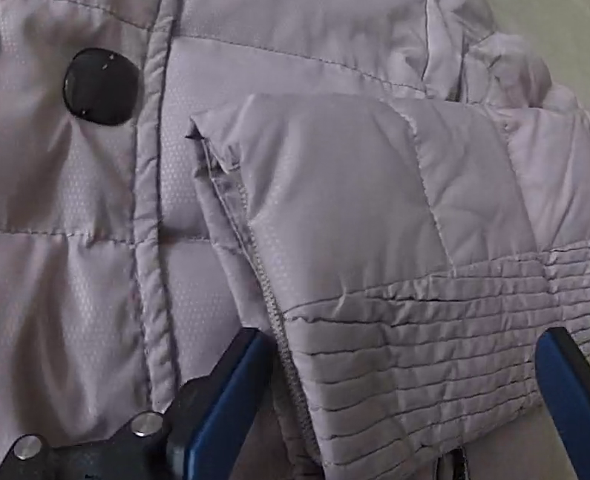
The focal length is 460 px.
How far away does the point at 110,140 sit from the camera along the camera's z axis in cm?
12.7

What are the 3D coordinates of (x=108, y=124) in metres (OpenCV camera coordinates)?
(-0.058, -0.033, 0.128)

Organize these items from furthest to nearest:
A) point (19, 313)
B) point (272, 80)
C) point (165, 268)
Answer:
point (272, 80) > point (165, 268) > point (19, 313)

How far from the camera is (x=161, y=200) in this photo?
132 millimetres

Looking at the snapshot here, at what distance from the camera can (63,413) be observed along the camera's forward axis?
9.8 centimetres

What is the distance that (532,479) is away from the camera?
198 millimetres

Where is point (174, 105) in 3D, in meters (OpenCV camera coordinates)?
(-0.041, -0.042, 0.141)

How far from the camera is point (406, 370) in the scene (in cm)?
12.6

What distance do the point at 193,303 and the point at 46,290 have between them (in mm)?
42

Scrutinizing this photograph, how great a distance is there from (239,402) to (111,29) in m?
0.120

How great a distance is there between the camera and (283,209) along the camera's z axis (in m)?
0.113

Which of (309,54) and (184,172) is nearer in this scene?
(184,172)

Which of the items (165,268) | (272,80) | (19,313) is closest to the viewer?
(19,313)

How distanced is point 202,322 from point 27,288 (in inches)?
2.00

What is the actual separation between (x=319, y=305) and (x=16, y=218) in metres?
0.083

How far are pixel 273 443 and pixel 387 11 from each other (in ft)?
0.646

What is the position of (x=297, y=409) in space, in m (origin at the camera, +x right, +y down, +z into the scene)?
(-0.001, 0.047, 0.121)

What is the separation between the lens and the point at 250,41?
6.33 inches

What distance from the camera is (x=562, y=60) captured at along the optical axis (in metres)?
0.401

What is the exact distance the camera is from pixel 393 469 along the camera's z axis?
125 mm

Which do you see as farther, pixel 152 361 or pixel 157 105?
pixel 157 105

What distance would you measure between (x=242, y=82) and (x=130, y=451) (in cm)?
12.4

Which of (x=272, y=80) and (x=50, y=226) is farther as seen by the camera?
(x=272, y=80)
